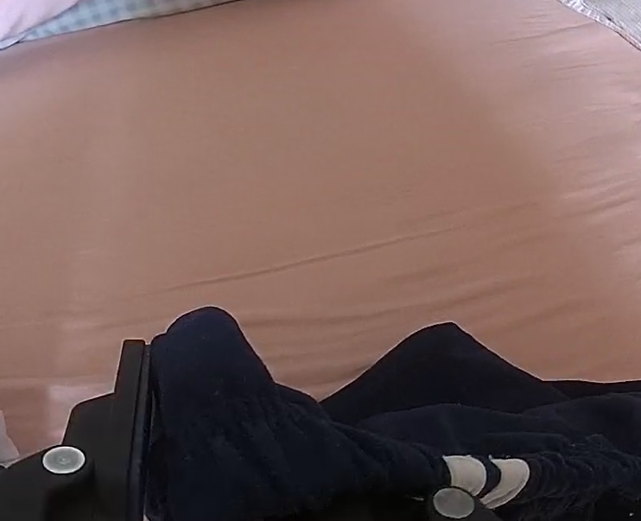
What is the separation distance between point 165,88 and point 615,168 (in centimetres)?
51.6

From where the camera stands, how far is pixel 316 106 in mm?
546

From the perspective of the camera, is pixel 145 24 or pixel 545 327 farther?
pixel 145 24

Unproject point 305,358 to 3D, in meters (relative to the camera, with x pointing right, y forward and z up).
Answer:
(-0.009, 0.362, -0.067)

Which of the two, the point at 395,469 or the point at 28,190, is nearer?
the point at 395,469

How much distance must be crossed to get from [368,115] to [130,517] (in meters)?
0.500

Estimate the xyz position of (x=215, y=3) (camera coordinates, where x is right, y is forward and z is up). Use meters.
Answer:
(-0.147, 0.751, 0.400)

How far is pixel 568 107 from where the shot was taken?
0.512m

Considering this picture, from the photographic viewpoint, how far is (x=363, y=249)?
42.0cm

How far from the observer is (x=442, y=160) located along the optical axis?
1.562ft

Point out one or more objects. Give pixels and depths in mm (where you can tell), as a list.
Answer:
- pink bed sheet [263,179]: 481 mm
- navy trousers [452,447]

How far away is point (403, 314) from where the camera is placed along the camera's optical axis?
1.237 ft

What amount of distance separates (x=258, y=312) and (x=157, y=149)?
242mm

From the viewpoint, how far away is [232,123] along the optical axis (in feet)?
1.774

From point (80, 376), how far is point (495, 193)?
0.367m

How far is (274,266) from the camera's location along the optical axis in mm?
415

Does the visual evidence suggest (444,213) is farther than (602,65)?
No

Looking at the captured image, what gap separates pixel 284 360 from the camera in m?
0.362
